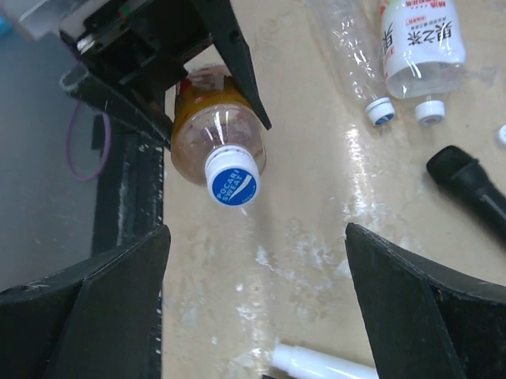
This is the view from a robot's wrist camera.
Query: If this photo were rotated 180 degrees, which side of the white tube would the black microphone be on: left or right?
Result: left
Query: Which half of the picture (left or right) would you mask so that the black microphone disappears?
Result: right
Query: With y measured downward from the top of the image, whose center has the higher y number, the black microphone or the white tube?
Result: the white tube
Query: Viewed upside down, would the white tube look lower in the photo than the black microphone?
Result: no
